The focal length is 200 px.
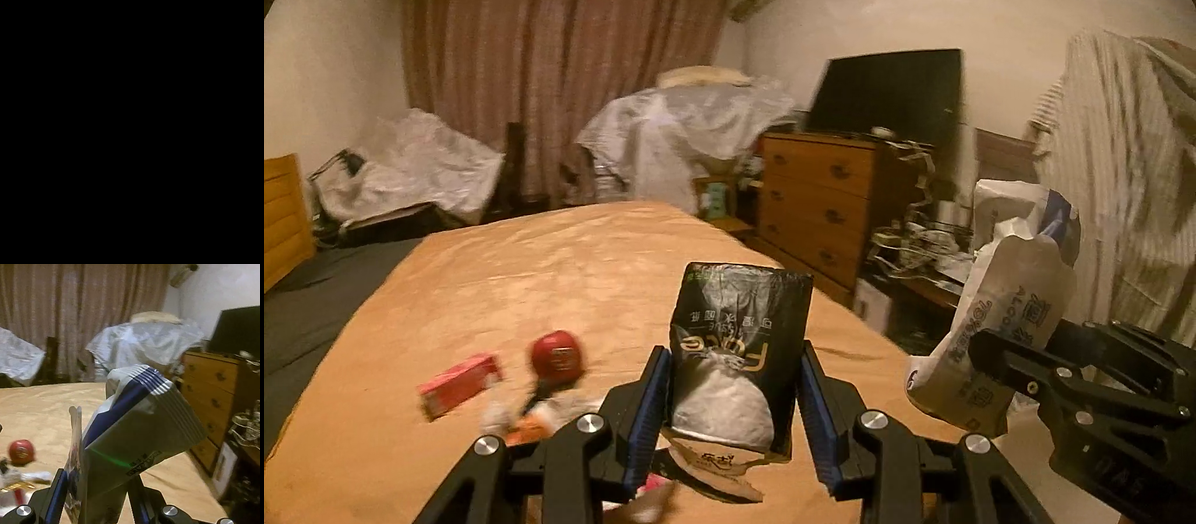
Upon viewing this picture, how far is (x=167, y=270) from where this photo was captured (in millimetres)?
2650

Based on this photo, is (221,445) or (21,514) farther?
(221,445)

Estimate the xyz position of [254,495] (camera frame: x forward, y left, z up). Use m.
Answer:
(0.686, -0.604, -0.427)

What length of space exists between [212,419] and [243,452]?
0.474 m

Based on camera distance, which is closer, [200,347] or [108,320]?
[200,347]

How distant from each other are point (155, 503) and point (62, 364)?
8.789 ft

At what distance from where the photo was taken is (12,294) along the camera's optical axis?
2196 millimetres

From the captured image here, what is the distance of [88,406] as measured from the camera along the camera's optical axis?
999mm

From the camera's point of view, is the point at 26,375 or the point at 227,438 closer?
the point at 227,438

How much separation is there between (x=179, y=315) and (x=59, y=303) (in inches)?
67.43

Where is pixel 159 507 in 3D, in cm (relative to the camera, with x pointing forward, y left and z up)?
(7.7, -1.5, -5.0)

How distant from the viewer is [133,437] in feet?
0.267

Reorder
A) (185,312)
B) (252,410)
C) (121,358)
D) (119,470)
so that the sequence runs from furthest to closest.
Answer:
1. (185,312)
2. (121,358)
3. (252,410)
4. (119,470)

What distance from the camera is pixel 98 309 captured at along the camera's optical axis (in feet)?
8.325

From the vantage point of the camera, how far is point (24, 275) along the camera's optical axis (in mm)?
2159

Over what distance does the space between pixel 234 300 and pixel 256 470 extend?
1560 mm

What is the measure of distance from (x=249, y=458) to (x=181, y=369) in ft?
4.198

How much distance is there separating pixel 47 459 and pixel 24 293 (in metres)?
2.680

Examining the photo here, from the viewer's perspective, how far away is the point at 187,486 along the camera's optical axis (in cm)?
43.5

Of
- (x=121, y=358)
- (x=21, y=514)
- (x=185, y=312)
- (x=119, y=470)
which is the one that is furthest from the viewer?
(x=185, y=312)

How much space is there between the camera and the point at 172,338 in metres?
2.122

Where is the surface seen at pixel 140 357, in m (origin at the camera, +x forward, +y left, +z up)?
(2.075, -0.116, 0.390)

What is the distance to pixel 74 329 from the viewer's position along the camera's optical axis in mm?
2506
